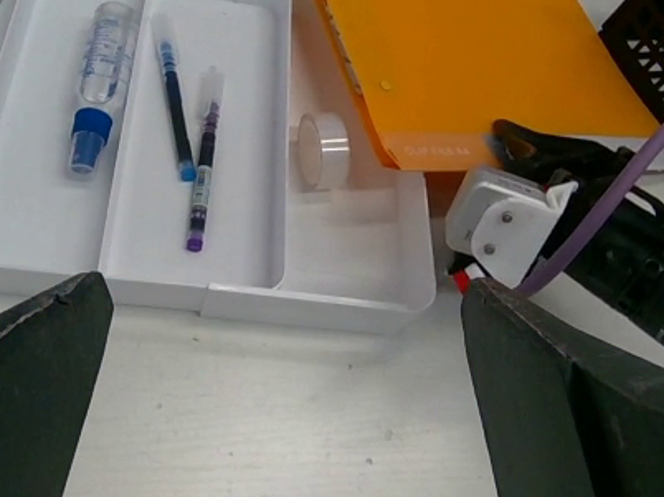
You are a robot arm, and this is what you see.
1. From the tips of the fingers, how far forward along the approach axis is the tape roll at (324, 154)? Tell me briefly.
Roughly 21.0 centimeters.
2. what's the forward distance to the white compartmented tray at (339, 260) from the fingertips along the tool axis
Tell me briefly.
About 16.7 centimeters, forward only.
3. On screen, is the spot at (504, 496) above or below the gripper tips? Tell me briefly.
The spot at (504, 496) appears below the gripper tips in the image.
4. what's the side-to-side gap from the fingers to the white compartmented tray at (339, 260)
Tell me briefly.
About 2.6 centimeters to the right, I think.
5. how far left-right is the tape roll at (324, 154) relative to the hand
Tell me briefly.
1.5 centimeters to the right or so.
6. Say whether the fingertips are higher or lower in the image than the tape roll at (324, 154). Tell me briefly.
The fingertips are lower in the image.
